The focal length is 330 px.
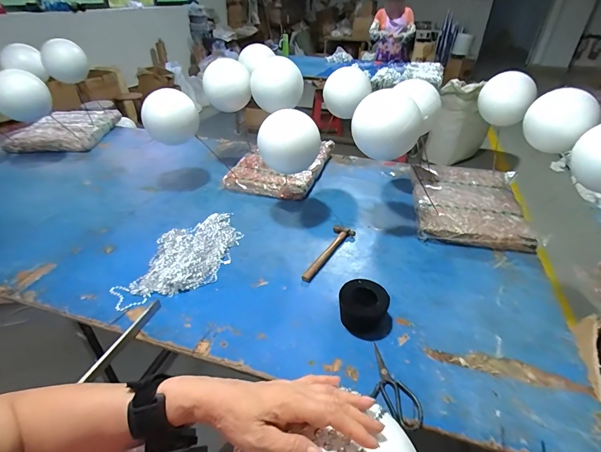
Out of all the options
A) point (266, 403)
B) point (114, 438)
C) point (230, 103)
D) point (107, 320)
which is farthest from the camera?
point (230, 103)

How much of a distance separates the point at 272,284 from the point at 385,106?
61.3cm

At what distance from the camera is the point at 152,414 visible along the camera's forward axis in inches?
11.62

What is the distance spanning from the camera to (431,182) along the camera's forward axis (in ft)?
4.451

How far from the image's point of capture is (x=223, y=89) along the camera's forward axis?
1369 mm

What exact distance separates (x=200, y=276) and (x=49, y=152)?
154.5 centimetres

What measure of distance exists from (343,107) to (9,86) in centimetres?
156.4

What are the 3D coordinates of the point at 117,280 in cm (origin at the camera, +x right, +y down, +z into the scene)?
(-55.0, 16.4, 100.2)

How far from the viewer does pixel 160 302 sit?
0.878 metres

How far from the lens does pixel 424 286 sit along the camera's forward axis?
3.062ft

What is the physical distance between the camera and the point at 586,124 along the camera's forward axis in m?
1.040

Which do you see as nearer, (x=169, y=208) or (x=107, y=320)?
(x=107, y=320)

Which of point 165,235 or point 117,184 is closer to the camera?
point 165,235

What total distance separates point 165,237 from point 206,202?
0.822 ft

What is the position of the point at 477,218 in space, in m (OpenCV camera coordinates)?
(0.605, -0.025, 1.135)

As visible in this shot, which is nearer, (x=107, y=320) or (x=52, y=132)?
(x=107, y=320)

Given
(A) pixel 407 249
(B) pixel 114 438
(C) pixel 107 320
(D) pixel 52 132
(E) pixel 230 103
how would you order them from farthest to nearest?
(D) pixel 52 132 → (E) pixel 230 103 → (A) pixel 407 249 → (C) pixel 107 320 → (B) pixel 114 438

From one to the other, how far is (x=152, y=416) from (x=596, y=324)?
3.575 ft

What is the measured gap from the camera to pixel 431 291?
0.920 metres

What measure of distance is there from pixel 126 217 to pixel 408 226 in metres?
1.045

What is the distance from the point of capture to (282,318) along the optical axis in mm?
834

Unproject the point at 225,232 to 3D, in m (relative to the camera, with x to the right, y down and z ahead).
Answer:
(-0.257, 0.021, 1.137)

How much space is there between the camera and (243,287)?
3.058 feet
